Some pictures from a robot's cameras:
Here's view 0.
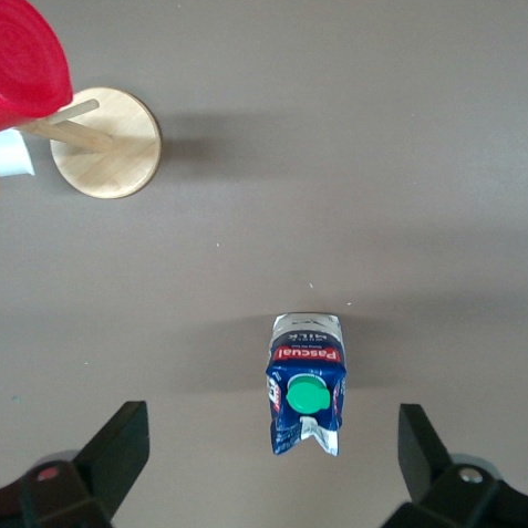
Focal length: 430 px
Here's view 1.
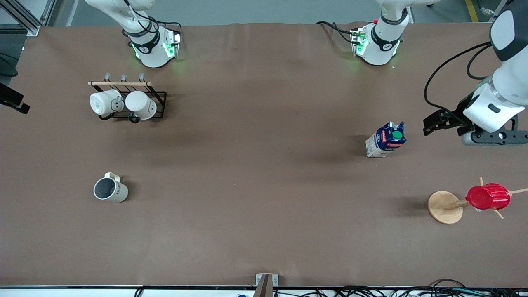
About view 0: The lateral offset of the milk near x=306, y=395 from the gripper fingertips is 1.5 centimeters to the right.
